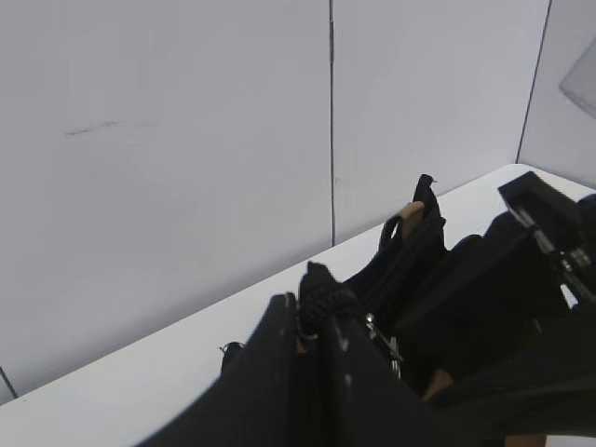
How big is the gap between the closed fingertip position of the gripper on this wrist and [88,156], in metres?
0.34

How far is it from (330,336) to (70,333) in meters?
0.45

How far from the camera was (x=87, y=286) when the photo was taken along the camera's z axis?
451 millimetres

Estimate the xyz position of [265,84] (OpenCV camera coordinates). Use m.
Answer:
(-0.034, -0.128, 0.476)

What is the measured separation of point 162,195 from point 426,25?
15.06 inches

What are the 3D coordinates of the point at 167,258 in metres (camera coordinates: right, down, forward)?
(-0.140, 0.054, 0.491)

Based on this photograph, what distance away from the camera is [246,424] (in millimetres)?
66

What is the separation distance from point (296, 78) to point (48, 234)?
286mm

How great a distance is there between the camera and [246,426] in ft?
0.21

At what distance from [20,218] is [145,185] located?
106 mm

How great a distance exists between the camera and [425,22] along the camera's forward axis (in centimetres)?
57.2

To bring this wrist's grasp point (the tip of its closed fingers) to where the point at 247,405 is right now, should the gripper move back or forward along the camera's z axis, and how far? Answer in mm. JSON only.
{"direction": "back", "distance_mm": 49}

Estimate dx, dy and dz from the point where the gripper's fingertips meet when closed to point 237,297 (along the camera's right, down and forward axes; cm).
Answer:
(-7.4, 7.4, 41.8)

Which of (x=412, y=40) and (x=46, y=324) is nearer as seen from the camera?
(x=46, y=324)

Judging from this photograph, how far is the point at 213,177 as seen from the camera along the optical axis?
48.4 centimetres

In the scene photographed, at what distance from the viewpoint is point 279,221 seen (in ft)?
1.85

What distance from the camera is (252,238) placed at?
1.806 feet

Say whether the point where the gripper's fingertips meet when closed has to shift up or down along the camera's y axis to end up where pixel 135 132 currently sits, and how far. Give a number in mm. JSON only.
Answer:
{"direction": "up", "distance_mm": 100}

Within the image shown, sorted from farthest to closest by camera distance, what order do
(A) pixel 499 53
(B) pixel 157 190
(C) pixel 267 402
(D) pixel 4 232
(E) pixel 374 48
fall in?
(A) pixel 499 53 > (E) pixel 374 48 > (B) pixel 157 190 > (D) pixel 4 232 > (C) pixel 267 402

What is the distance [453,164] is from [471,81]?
0.422ft

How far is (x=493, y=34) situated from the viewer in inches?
25.84

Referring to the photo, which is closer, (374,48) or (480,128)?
(374,48)

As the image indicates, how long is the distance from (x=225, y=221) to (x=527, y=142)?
0.58 m

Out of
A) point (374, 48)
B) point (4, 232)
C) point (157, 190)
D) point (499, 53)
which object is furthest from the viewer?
point (499, 53)

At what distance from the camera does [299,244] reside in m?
0.60

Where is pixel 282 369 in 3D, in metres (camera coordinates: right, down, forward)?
(-0.003, 0.029, 0.083)

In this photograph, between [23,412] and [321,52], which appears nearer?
[23,412]
